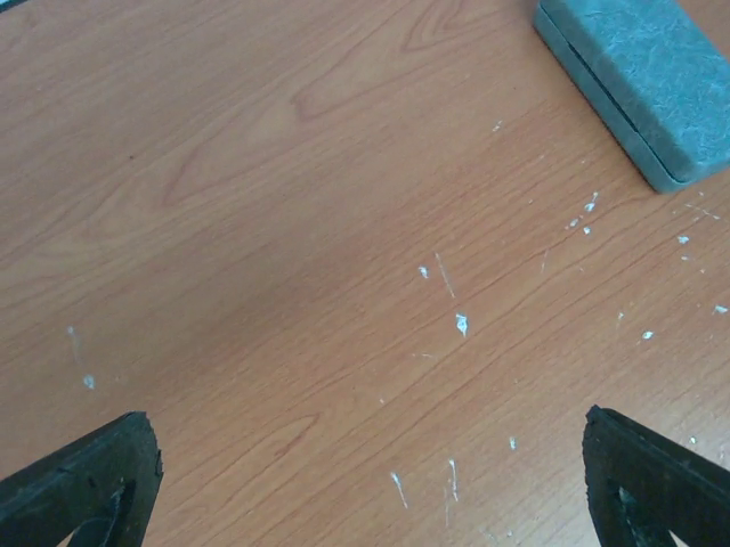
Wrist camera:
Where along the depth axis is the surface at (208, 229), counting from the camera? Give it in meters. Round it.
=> 0.28 m
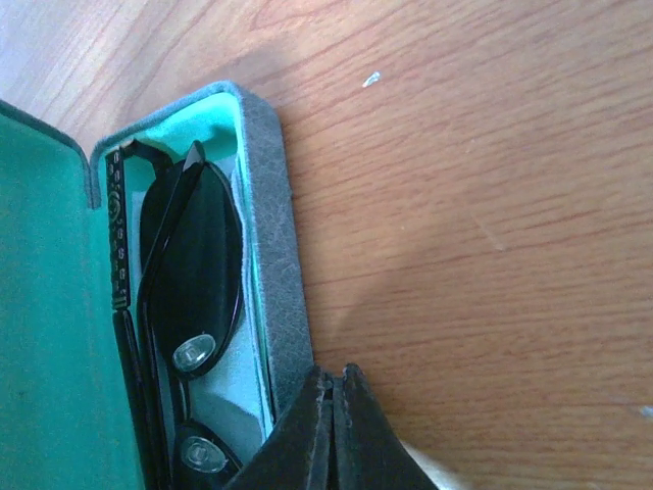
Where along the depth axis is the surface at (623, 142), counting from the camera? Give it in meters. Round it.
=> 0.07 m
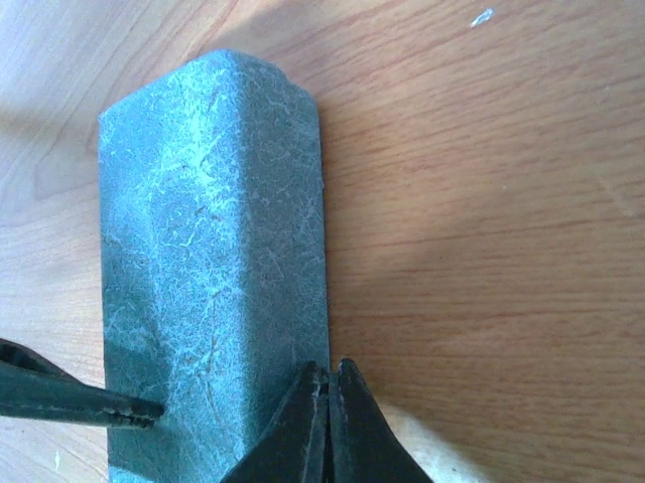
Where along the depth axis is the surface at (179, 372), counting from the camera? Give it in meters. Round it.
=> 0.09 m
